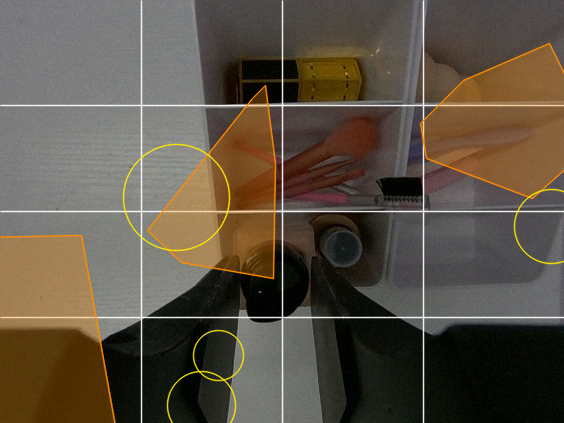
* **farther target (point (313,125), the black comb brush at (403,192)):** point (313,125)
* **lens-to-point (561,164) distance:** 21.3 cm
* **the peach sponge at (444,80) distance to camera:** 22.7 cm
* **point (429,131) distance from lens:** 24.6 cm
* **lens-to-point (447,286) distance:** 24.2 cm
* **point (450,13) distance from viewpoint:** 18.7 cm
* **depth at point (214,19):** 18.0 cm
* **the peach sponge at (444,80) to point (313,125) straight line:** 8.0 cm
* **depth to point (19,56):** 28.4 cm
